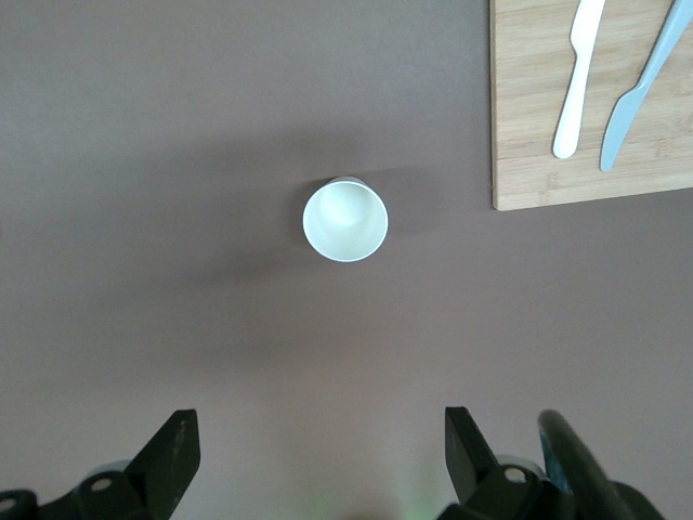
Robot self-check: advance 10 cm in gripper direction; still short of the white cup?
Yep.
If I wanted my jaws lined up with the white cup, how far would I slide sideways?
0.9 cm to the right.
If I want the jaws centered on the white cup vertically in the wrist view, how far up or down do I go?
7.7 cm up.
